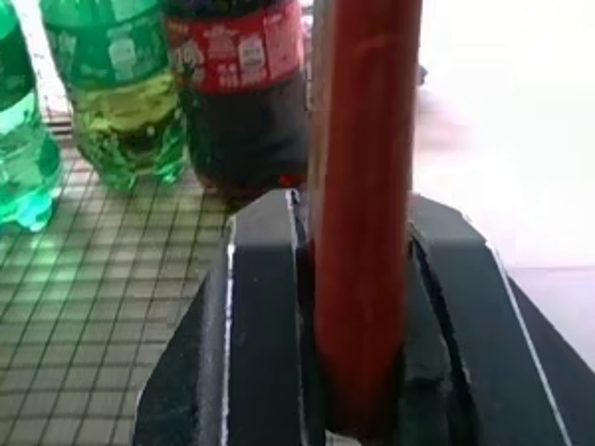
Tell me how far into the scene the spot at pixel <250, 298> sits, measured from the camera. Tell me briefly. Its depth is about 0.070m.
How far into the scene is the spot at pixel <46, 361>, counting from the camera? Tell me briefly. Approximately 0.292m.
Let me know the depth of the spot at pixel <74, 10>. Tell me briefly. Depth: 0.326m.
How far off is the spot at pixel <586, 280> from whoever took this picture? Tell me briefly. Estimated at 0.314m.
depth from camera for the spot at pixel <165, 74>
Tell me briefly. About 0.349m from the camera.
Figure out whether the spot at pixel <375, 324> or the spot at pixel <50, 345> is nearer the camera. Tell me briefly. The nearer one is the spot at pixel <375, 324>.
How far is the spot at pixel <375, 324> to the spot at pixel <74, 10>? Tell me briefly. Somewhere around 0.299m.
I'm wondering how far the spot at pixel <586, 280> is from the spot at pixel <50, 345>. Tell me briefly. Around 0.207m, point to point.
